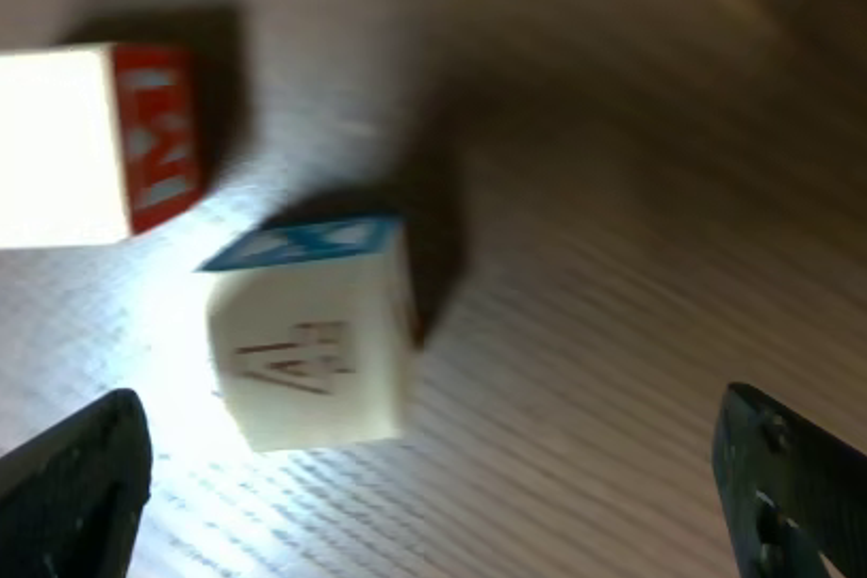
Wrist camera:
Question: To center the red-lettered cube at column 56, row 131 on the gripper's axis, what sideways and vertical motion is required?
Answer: left 5.4 centimeters, up 3.7 centimeters

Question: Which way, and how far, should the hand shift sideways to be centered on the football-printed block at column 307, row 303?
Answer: left 1.6 centimeters

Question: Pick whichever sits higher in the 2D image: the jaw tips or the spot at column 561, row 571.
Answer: the jaw tips

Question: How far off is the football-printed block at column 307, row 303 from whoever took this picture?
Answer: roughly 10.3 centimeters

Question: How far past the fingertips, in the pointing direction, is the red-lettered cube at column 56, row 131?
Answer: roughly 2.5 centimeters

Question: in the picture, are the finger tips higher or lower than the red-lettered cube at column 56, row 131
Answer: lower

